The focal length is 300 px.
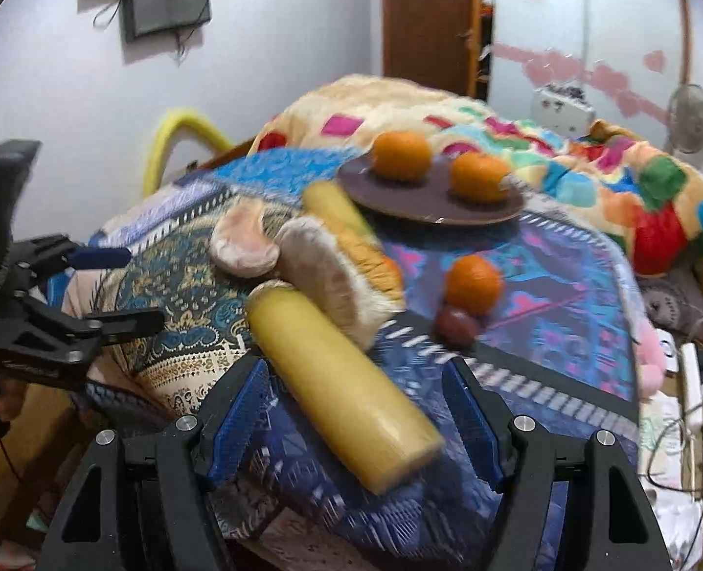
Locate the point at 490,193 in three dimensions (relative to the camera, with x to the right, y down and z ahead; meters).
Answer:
(0.129, -0.085, 0.250)

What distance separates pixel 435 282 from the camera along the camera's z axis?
0.199 metres

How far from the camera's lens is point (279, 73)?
4.699 feet

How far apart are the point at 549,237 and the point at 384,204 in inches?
6.38

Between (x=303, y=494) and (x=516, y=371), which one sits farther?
(x=516, y=371)

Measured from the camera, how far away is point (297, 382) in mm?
118

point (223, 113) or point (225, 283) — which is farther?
point (223, 113)

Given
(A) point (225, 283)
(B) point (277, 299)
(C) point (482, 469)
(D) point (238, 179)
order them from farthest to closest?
(D) point (238, 179), (A) point (225, 283), (B) point (277, 299), (C) point (482, 469)

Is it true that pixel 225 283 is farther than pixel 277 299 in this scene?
Yes

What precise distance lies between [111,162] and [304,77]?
134.9 cm

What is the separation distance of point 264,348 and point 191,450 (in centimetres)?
7.5

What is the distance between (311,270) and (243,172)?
28.4 cm

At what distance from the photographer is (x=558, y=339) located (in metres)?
0.157

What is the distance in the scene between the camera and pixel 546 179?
0.461m

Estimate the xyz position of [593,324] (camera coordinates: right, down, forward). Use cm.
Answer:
(17.1, 2.7, 16.2)

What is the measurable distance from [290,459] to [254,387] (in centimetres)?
4.5

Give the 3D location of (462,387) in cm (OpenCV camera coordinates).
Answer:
(3.6, 3.3, 8.9)

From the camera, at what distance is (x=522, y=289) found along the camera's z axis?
0.628 feet

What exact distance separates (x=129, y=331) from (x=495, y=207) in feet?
1.005

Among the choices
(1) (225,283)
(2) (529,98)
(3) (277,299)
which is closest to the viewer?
(3) (277,299)

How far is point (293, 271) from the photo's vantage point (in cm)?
18.1

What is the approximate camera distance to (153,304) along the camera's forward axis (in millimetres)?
179

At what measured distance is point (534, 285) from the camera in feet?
0.641
